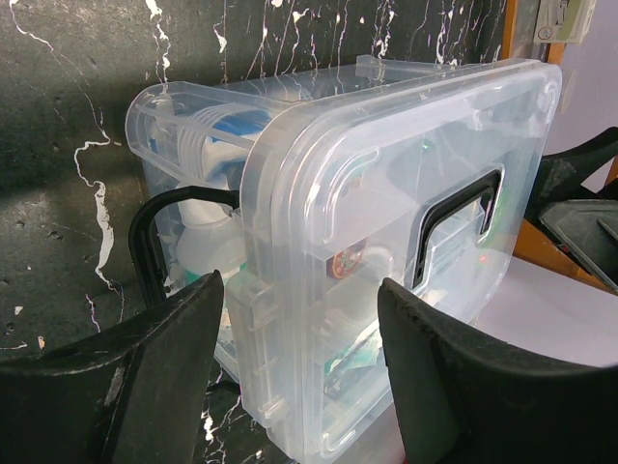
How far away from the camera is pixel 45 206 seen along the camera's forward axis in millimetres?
175

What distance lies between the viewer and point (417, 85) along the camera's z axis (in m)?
0.14

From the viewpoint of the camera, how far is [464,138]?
156mm

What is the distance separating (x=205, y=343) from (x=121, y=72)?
5.31 inches

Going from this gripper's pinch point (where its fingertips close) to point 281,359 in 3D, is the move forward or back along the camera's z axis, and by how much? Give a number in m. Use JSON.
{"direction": "back", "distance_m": 0.018}

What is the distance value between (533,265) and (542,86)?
1.535 feet

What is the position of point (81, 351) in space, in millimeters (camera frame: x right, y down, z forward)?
(-43, 23, 74)

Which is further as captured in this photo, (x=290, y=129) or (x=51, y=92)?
(x=51, y=92)

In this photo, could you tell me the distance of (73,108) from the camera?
16.9 centimetres

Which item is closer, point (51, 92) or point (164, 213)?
point (51, 92)

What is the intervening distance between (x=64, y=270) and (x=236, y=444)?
260 millimetres

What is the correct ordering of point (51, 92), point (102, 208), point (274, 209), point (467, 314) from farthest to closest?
point (467, 314) → point (102, 208) → point (51, 92) → point (274, 209)

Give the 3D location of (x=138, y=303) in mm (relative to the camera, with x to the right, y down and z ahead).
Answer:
(-100, 42, 230)

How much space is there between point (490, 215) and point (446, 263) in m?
0.04

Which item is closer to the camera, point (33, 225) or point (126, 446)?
point (126, 446)

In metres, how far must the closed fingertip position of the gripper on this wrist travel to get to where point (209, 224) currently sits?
0.06

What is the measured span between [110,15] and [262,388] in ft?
0.56

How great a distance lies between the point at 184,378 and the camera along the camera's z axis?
10.3 cm

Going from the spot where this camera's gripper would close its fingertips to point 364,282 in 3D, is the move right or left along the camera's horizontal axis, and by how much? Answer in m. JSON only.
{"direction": "right", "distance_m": 0.025}

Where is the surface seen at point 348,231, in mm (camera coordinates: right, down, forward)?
(15, -1, 121)

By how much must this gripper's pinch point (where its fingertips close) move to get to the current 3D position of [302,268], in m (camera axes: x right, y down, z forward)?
(0.002, -0.009, -0.037)

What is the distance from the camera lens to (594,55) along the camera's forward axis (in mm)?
560

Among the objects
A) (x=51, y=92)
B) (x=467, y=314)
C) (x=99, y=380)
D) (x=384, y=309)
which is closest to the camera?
(x=99, y=380)

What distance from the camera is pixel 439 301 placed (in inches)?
8.38

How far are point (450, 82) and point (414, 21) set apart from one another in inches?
8.50

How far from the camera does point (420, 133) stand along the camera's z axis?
0.427 ft

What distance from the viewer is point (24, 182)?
0.543 feet
